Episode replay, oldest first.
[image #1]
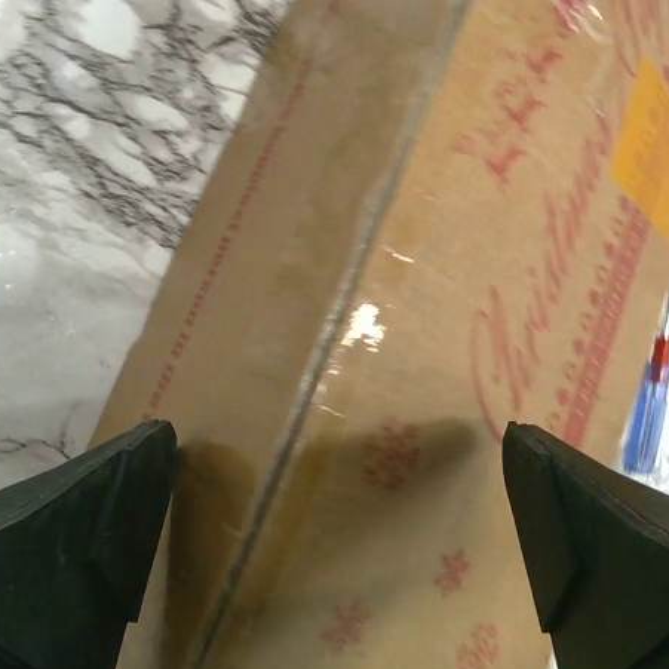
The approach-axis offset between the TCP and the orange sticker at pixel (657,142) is 0.100m.
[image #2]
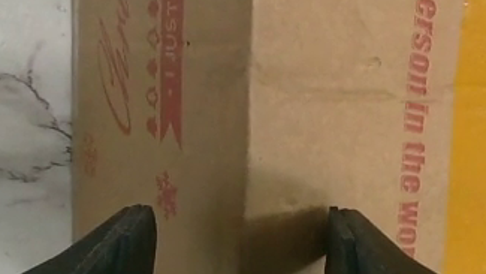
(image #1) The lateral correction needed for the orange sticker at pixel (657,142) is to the right.
